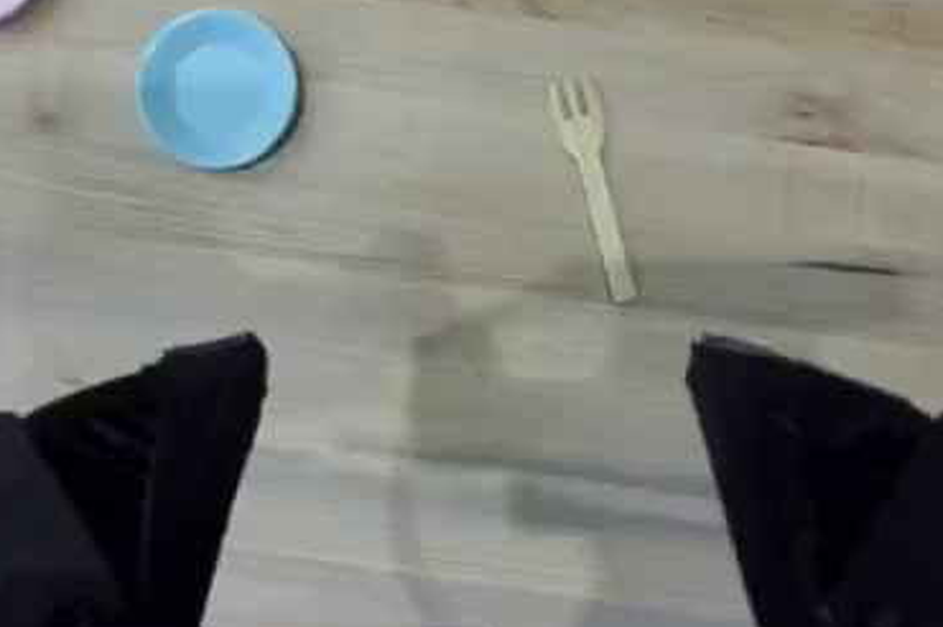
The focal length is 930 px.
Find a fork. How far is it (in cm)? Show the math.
Position in the image: (595, 179)
Edge pixels: (567, 77), (623, 302)
Apparent size = sqrt((623 - 567)^2 + (302 - 77)^2) = 232 px
Actual size: about 11.6 cm
Distance = focal length * actual size / apparent size = 930 * 11.6 / 232 = 46.5 cm
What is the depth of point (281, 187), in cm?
46.8
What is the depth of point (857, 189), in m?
0.468
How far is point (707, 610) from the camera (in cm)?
46.6
